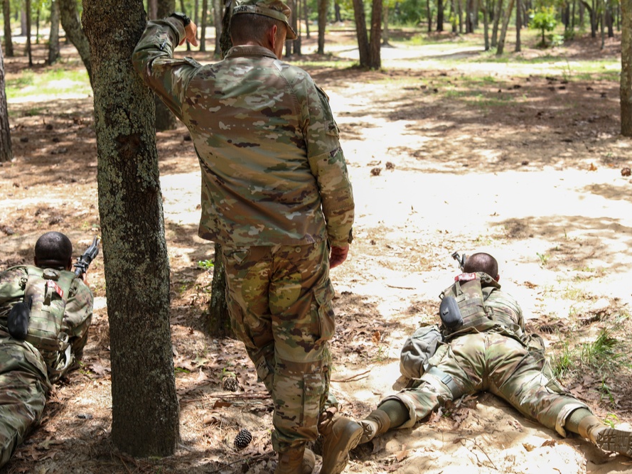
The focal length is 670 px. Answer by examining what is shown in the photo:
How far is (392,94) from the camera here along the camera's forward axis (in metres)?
16.5

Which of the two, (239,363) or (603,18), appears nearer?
(239,363)

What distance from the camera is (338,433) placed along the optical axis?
3.30 metres

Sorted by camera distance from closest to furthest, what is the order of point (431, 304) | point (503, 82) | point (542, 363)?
point (542, 363) < point (431, 304) < point (503, 82)

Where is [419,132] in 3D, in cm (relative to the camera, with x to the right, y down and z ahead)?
(187, -189, 1223)

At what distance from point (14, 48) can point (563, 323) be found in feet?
132

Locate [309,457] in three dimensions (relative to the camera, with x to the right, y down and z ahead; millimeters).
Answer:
(-32, 1103, 3373)

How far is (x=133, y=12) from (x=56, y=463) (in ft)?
7.54

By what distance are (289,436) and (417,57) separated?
28.8 m

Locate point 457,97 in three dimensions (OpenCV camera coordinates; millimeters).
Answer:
(3330, -3280, 15916)

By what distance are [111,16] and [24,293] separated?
2.03m

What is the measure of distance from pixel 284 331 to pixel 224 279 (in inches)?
75.9

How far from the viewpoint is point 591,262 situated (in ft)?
21.0

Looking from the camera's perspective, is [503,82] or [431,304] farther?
[503,82]

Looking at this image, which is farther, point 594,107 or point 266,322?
point 594,107

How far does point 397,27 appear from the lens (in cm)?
5476

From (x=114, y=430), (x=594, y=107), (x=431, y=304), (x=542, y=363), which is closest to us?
(x=114, y=430)

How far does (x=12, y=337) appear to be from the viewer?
402cm

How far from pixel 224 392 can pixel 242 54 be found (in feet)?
7.53

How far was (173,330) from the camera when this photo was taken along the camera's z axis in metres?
5.17

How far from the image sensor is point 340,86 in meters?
17.7

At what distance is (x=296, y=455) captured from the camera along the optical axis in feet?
10.7

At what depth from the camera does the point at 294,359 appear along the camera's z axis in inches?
124
